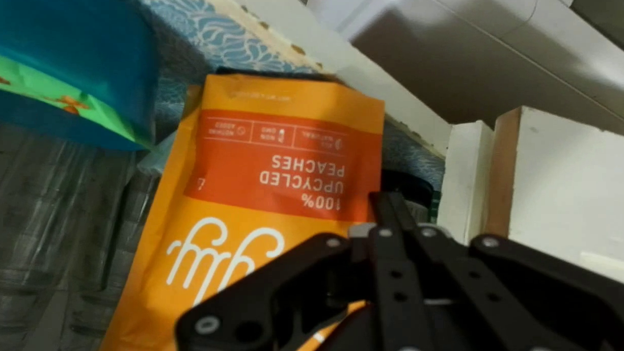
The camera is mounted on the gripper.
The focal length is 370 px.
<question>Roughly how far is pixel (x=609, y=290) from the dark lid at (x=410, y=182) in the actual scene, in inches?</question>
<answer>About 7.5 inches apart.</answer>
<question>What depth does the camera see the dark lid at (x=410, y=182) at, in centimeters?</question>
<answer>I'd estimate 28.6 centimeters.</answer>
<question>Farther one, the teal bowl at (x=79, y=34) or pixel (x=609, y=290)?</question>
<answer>The teal bowl at (x=79, y=34) sits farther back.</answer>
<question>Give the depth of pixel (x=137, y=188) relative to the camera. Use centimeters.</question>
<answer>Its depth is about 29.3 centimeters.</answer>
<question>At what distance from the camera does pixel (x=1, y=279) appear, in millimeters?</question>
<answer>Around 279 millimeters.</answer>
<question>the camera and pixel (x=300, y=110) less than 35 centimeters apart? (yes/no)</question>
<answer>yes</answer>
